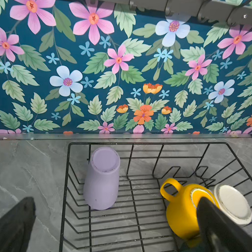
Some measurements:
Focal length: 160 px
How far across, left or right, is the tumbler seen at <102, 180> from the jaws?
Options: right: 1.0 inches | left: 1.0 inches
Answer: left: 1.0 inches
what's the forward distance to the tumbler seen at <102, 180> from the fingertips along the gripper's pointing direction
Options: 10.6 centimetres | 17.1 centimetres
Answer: 17.1 centimetres
